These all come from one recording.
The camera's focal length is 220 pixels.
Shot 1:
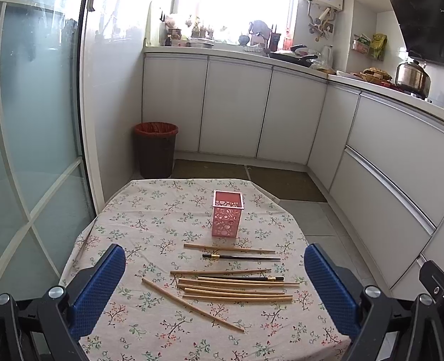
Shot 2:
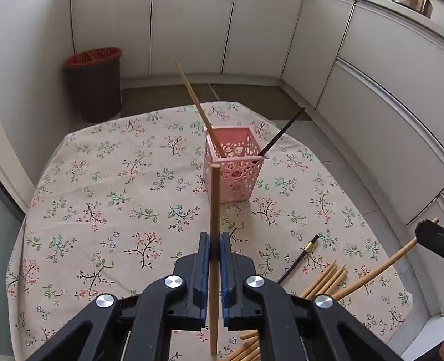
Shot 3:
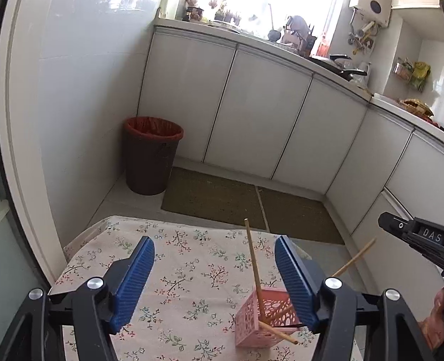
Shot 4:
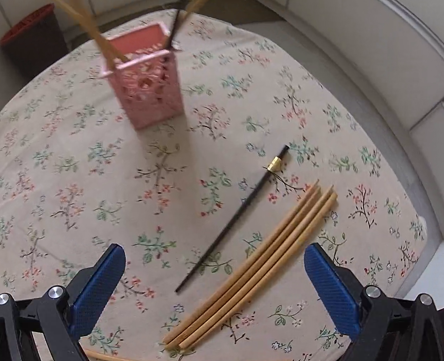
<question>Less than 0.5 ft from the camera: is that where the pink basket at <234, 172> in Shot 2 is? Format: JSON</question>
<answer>{"value": false}</answer>
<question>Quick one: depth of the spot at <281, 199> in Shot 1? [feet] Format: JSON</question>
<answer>{"value_ft": 4}</answer>
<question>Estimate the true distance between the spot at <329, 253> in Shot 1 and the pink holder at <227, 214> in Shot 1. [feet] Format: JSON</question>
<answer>{"value_ft": 2}</answer>
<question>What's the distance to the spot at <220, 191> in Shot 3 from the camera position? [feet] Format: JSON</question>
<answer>{"value_ft": 4}</answer>
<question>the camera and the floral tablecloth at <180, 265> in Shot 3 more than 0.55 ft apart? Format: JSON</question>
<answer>{"value": true}</answer>
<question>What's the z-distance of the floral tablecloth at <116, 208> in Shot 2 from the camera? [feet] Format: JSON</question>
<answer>{"value_ft": 1}</answer>
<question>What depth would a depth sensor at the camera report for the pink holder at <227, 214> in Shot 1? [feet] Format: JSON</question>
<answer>{"value_ft": 2}</answer>
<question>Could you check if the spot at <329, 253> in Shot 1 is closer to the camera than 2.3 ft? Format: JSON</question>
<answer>{"value": false}</answer>
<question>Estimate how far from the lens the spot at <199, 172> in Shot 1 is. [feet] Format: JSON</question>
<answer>{"value_ft": 5}</answer>
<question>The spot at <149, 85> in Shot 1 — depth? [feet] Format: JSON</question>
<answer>{"value_ft": 4}</answer>
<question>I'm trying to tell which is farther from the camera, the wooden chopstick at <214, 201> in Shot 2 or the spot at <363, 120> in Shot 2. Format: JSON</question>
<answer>{"value": "spot at <363, 120> in Shot 2"}</answer>
